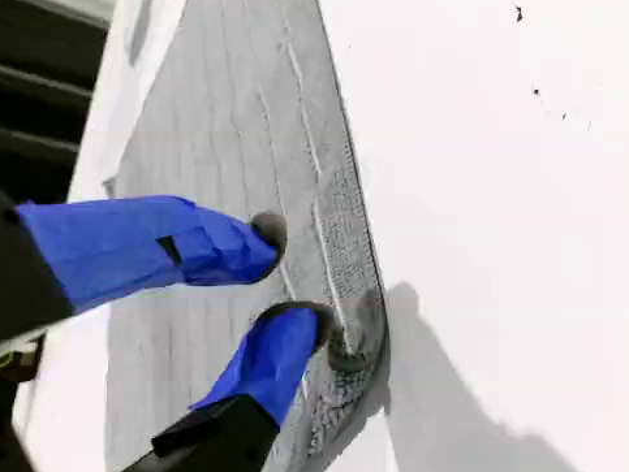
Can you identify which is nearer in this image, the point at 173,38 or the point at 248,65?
the point at 248,65

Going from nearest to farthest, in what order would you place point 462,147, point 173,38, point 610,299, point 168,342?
point 610,299
point 462,147
point 168,342
point 173,38

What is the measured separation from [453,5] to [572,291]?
87 millimetres

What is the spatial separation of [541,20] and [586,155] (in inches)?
1.43

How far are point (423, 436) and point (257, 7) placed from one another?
222 mm

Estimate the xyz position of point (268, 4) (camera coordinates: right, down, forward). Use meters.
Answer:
(-0.020, -0.105, 0.273)

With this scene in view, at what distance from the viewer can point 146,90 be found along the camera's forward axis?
1.579ft

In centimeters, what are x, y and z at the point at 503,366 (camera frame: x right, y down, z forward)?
(4.0, 2.8, 12.3)

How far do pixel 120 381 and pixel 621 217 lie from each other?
0.34 m

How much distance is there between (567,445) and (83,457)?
420mm

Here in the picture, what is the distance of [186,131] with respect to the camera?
354mm

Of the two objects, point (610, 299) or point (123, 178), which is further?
point (123, 178)

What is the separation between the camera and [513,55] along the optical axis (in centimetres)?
13.6

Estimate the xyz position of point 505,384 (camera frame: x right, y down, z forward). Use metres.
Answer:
(0.041, 0.032, 0.122)

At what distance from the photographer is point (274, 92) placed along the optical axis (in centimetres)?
24.8

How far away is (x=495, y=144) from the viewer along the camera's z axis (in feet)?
0.45

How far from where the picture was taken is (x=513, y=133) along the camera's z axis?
132mm

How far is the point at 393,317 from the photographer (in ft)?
0.51

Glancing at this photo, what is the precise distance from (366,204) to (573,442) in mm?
91

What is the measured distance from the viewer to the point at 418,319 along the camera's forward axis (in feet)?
0.48

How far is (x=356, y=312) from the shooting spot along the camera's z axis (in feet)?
0.54

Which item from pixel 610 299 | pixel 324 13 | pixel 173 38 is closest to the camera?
pixel 610 299
